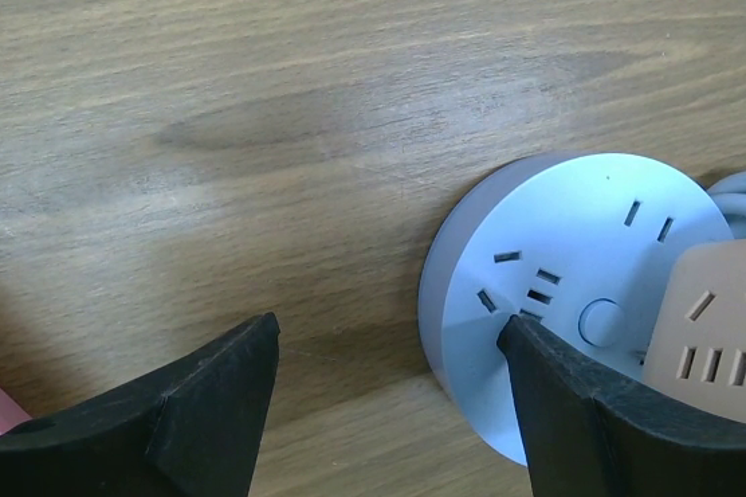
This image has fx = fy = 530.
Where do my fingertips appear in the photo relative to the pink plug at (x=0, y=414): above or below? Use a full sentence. The fingertips appear above the pink plug at (x=0, y=414) in the photo.
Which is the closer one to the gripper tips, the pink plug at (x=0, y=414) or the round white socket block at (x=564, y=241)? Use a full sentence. Between the pink plug at (x=0, y=414) and the round white socket block at (x=564, y=241), my fingertips are closest to the round white socket block.
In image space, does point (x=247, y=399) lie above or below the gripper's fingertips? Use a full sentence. In the camera image, point (x=247, y=399) is below the gripper's fingertips.
